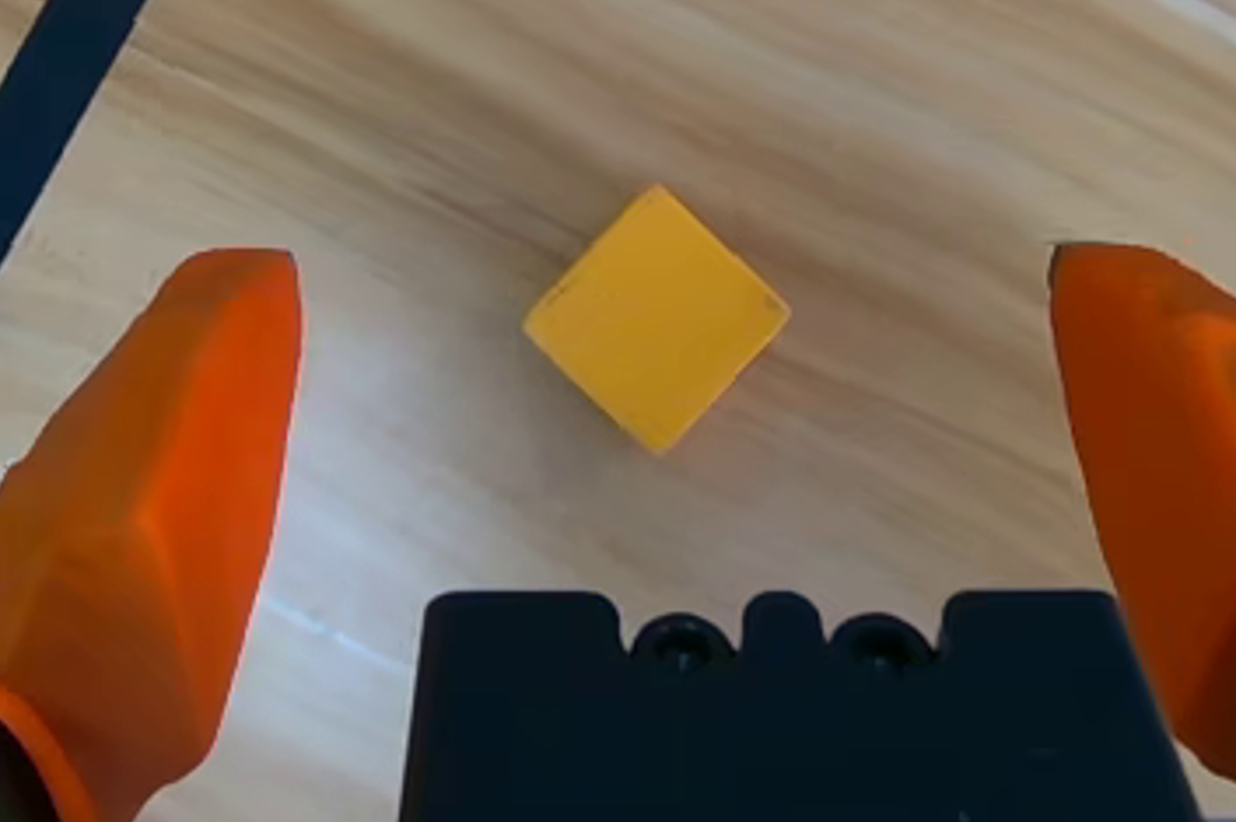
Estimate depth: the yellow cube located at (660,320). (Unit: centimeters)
About 27.3 centimeters from the camera.
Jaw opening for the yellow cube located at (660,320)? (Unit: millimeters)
38 millimeters wide.
